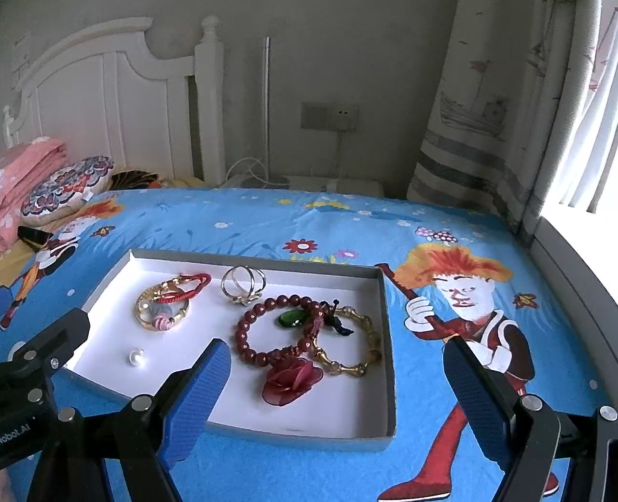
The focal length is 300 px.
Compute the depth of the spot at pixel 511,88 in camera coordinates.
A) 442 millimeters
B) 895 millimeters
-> A
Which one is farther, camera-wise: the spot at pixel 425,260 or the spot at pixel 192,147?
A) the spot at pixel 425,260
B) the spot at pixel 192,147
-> B
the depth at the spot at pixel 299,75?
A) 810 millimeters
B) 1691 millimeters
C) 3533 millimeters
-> A
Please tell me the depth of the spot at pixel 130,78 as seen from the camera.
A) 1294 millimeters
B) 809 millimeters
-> B
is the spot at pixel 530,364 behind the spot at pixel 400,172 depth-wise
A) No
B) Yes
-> A
